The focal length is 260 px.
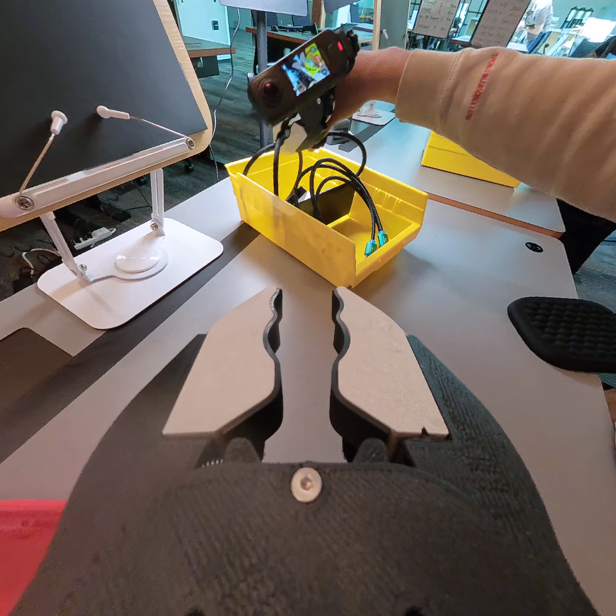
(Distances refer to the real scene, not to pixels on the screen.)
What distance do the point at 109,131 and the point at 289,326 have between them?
29.4 centimetres

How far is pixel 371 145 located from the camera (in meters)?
0.834

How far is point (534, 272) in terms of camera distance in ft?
1.624

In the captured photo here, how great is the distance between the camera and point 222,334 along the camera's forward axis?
0.094m

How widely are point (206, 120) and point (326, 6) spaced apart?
1.308 ft

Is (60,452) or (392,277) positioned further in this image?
(392,277)

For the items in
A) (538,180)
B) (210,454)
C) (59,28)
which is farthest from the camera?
(538,180)

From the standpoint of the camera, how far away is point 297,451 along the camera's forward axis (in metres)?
0.264

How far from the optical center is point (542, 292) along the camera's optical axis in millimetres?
460

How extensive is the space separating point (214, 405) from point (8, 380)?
0.373 metres

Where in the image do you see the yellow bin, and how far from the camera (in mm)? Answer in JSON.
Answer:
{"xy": [300, 230], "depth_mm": 396}

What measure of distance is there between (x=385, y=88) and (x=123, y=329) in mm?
451

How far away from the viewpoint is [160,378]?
0.076 metres

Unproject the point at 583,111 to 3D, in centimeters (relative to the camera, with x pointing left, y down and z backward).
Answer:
(-25.9, -18.5, -24.3)

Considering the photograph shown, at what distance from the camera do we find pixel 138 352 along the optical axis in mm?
317

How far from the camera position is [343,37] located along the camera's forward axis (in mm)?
273

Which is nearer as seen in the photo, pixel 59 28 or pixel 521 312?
pixel 59 28

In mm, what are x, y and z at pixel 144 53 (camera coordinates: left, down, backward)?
(185, -288, -292)
